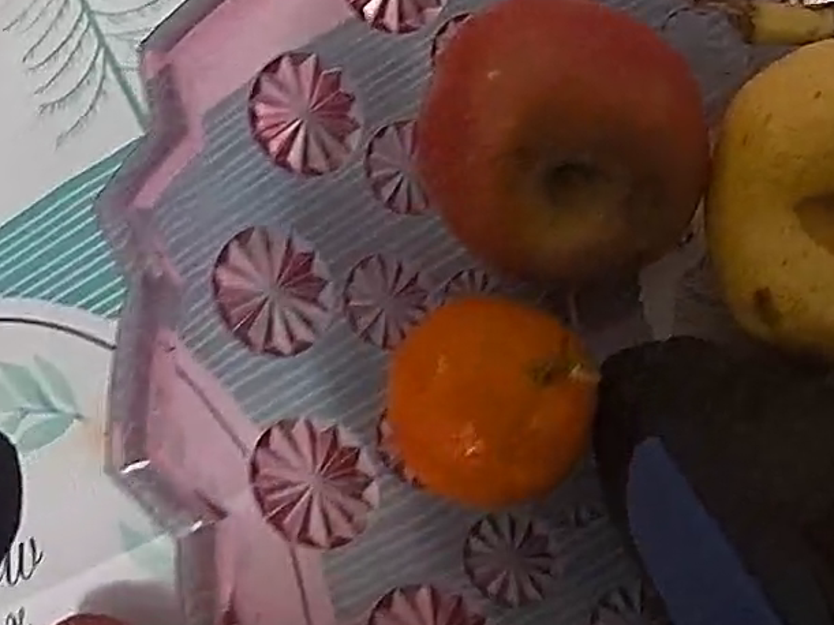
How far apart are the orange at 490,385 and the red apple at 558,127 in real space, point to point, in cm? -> Just about 5.2 centimeters.
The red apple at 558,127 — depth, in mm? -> Looks like 160 millimeters.
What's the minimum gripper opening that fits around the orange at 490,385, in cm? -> About 4.2 centimeters across.
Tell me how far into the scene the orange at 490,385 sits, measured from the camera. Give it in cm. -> It's 15.8 centimeters away.
